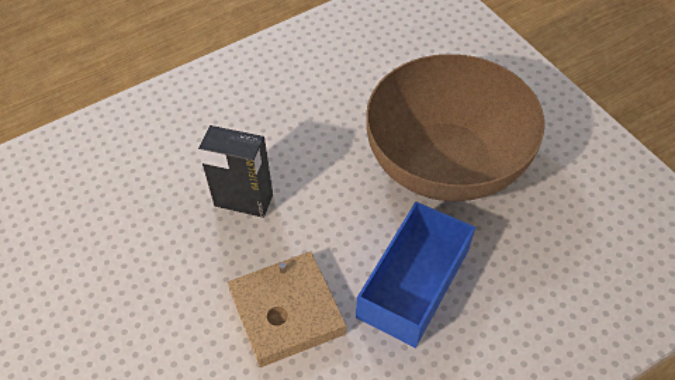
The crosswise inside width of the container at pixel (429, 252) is 5.8 cm.
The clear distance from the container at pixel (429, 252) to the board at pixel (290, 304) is 1.5 cm.
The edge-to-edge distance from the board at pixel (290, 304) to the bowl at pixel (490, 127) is 11.0 cm.
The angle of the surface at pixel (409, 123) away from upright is 57 deg.
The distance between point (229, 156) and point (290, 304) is 15.2 cm.
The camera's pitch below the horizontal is 54 deg.
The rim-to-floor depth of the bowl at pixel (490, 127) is 6.3 cm.
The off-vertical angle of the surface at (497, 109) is 41 deg.
